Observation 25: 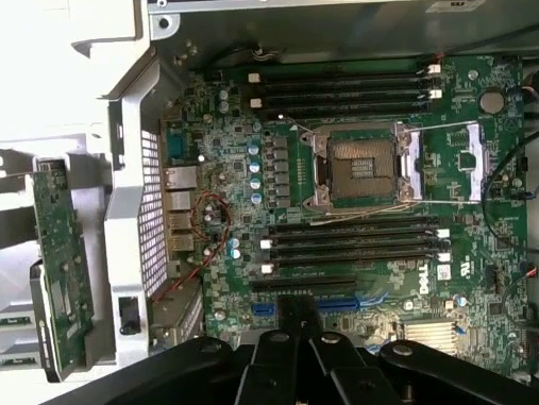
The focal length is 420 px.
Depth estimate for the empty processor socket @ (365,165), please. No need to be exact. 35 cm
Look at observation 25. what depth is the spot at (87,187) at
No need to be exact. 36 cm
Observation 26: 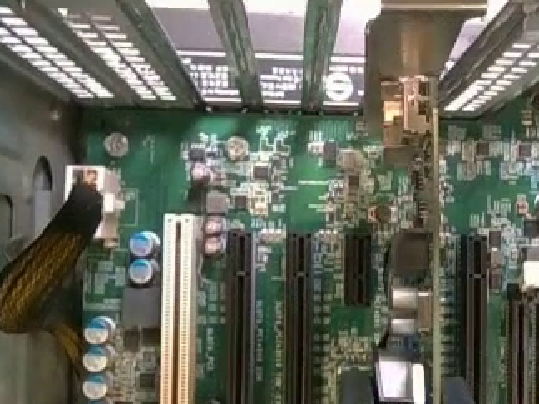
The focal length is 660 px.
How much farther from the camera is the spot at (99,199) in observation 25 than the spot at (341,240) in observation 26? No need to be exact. 14 cm
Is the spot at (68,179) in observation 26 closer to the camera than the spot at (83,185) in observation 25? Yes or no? yes
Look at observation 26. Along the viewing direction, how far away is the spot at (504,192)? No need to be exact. 23 cm
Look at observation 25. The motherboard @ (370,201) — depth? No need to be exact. 36 cm
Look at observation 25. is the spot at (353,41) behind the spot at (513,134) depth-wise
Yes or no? no
